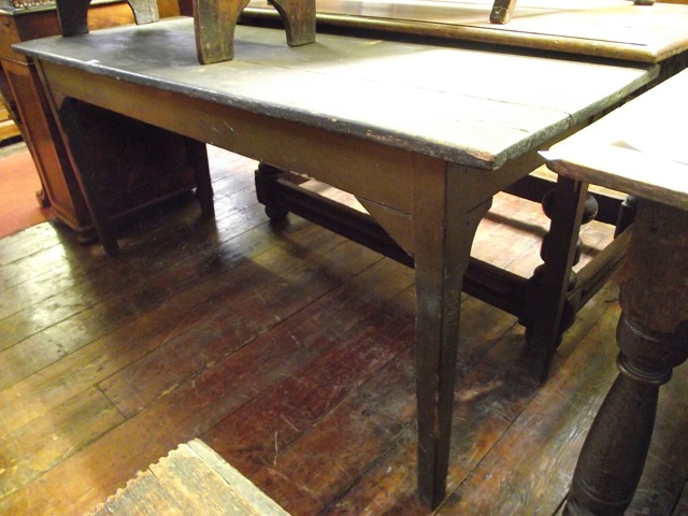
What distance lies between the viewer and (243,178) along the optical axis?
267 centimetres

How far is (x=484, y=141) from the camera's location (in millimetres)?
660

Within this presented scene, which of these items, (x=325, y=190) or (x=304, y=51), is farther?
(x=325, y=190)

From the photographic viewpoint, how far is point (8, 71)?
202 cm

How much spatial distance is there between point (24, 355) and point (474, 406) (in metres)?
1.29

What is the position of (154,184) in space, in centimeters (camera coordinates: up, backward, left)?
(32, -228, 81)

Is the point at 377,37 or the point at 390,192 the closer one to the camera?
the point at 390,192

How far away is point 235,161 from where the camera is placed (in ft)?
9.53

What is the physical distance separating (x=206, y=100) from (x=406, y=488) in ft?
2.89

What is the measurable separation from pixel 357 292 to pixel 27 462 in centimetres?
101

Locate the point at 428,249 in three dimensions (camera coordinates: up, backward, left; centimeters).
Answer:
(1, -80, -13)

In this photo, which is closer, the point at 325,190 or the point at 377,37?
the point at 377,37

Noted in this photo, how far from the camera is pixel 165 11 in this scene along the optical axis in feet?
7.49

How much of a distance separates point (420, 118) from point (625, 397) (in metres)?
0.50

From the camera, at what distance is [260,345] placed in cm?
155

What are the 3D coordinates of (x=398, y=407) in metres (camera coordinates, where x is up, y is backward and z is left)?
(-0.37, -1.32, -0.13)

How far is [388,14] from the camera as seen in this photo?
1451 millimetres

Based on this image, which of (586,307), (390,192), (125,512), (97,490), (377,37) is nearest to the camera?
(125,512)

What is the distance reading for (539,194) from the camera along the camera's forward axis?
171 cm

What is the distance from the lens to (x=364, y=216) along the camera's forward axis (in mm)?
1709

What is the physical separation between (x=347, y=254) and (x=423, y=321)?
111cm

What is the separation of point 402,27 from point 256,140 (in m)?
0.54

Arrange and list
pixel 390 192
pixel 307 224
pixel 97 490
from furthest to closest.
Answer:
1. pixel 307 224
2. pixel 97 490
3. pixel 390 192
